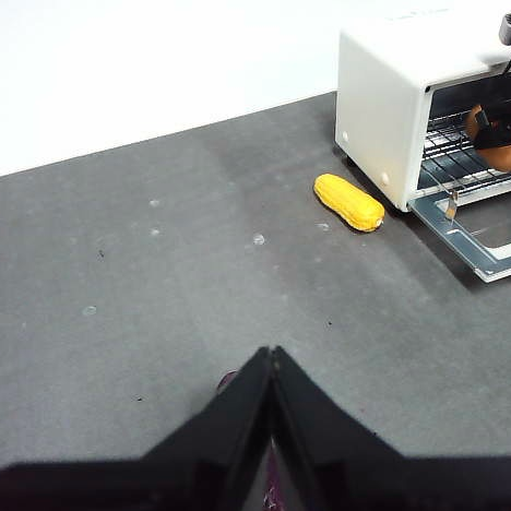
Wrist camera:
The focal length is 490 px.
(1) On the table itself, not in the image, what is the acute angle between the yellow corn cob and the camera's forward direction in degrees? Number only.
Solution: 27
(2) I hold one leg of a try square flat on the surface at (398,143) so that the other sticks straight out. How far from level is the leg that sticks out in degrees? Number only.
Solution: 1
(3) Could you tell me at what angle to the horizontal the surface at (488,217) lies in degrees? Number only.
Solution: 1
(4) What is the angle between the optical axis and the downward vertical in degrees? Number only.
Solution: 47
